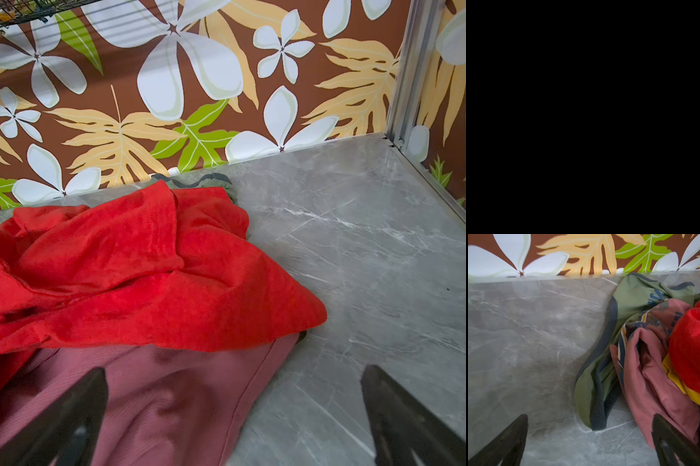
**Question:** Give the depth of the cloth at (631, 298) relative to the camera. Answer in inches.
**Answer:** around 11.4 in

**Question:** Give the two-axis move, ignoring depth, that centers the gripper on the cloth at (631, 298). Answer in inches.
**Answer:** right 3.8 in and up 2.0 in

**Question:** sideways move needed to align with the pink garment at (656, 374)? Answer in inches.
**Answer:** right 3.2 in

**Question:** How far in front of the end effector tip, along its axis, is the pink garment at (656, 374)? Answer in inches.
**Answer:** around 2.5 in

